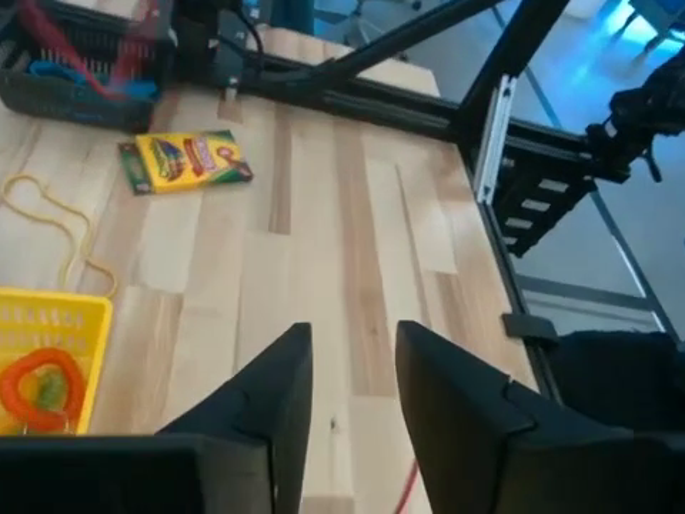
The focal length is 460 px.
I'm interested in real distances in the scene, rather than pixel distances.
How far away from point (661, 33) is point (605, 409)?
4.30m

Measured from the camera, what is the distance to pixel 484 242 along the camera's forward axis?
0.53m

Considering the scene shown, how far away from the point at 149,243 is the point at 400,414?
251mm

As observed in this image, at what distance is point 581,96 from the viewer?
118.93 inches

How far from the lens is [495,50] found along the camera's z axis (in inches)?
21.94

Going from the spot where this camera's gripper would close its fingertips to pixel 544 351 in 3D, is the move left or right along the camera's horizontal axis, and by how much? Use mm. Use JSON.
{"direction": "right", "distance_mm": 194}

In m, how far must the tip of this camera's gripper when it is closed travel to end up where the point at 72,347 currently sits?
0.27

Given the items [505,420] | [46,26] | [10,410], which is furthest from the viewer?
[46,26]

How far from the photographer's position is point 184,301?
363 millimetres

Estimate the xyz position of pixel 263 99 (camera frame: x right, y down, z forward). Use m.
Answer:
(-0.098, -0.195, 0.567)

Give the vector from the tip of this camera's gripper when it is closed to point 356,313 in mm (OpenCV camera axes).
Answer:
(8, 30, 302)

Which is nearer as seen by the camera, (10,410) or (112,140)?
(10,410)

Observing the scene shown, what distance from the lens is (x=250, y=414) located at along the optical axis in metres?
0.06

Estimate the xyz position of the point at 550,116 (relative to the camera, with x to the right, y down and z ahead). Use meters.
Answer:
(1.192, -0.809, 2.723)

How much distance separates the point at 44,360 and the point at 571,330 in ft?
5.94

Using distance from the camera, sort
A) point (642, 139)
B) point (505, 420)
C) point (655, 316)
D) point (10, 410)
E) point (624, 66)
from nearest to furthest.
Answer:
point (505, 420) → point (10, 410) → point (642, 139) → point (655, 316) → point (624, 66)

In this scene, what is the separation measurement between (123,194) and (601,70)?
388.8cm

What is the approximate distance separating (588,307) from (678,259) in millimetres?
808

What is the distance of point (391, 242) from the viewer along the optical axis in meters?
0.48

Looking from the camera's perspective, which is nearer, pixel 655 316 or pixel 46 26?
pixel 46 26

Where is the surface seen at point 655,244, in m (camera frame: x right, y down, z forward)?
(1.526, -0.059, 2.324)

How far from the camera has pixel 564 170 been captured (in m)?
0.69

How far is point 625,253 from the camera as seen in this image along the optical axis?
2186 millimetres

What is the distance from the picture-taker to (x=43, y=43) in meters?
0.47

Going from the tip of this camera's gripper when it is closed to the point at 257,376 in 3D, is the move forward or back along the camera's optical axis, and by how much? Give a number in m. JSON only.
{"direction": "back", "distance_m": 0.035}

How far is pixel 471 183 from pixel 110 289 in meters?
0.44

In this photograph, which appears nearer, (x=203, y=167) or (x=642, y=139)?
(x=203, y=167)
